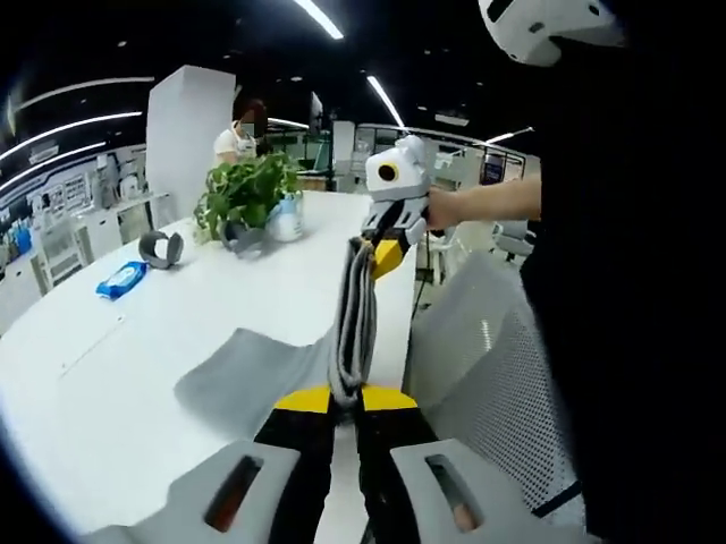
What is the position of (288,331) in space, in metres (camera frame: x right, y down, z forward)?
(-0.117, 0.098, 0.404)

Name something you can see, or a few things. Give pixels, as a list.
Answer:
- white counter [102, 374]

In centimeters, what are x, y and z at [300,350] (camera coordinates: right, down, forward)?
(-8.7, 11.9, 36.1)

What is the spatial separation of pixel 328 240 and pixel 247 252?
0.281 m

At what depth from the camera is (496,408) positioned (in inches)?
6.86

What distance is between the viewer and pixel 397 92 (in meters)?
3.586

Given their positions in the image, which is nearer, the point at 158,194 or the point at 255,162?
the point at 255,162

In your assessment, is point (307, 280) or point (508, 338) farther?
point (307, 280)

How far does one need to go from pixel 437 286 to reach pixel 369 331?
3.654 feet

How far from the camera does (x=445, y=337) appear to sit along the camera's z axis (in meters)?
0.340

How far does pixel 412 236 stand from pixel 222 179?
27.60 inches

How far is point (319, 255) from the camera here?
699 mm

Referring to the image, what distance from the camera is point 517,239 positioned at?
2.310 m

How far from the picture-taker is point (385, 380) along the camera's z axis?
0.328 metres

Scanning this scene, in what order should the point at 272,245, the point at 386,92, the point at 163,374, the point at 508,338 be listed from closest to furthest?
the point at 508,338, the point at 163,374, the point at 272,245, the point at 386,92

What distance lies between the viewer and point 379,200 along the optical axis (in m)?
0.317

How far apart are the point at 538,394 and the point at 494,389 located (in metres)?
0.059

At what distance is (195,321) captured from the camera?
38.8cm
